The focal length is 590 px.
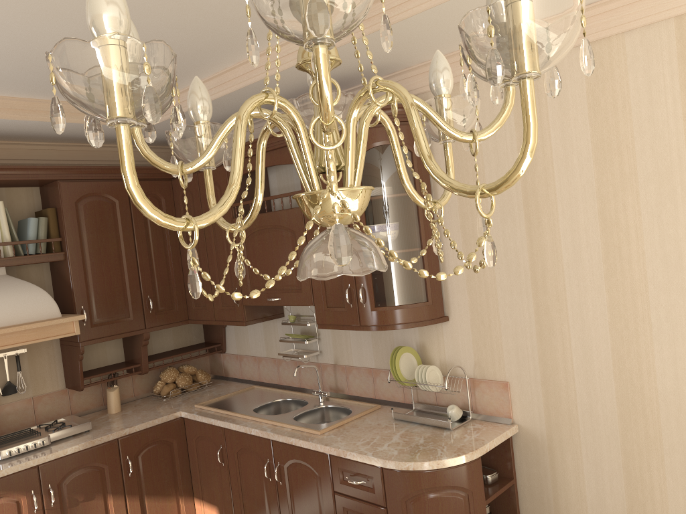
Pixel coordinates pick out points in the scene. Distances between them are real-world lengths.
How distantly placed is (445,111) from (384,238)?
1974mm

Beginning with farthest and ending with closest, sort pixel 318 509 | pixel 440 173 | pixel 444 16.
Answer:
pixel 318 509 > pixel 444 16 > pixel 440 173

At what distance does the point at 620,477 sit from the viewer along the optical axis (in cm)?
235

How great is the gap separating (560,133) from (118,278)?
258 centimetres

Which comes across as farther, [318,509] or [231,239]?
[231,239]

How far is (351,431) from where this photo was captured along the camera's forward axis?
9.13 ft

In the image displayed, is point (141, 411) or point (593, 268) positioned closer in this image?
point (593, 268)

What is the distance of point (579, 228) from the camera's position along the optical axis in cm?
236

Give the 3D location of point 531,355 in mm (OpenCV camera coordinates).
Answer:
(811, 422, 2554)

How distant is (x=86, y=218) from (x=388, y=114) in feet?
6.20

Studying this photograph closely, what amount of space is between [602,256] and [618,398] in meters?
0.56

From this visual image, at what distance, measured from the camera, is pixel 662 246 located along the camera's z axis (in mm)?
2153

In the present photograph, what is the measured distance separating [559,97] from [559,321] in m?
0.91

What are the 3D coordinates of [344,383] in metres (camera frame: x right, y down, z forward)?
(0.01, 0.72, 3.36)

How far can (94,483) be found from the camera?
10.1 ft

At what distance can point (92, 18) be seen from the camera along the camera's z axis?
46cm

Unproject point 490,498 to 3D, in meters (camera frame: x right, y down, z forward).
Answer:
(0.62, 1.01, 2.49)

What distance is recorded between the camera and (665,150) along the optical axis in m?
2.11

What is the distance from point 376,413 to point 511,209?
1232 mm

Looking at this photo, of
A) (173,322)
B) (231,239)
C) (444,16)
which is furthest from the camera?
(173,322)

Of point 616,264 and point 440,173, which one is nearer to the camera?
point 440,173

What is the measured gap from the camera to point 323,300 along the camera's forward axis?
297 centimetres

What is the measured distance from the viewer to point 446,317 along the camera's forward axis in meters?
2.82
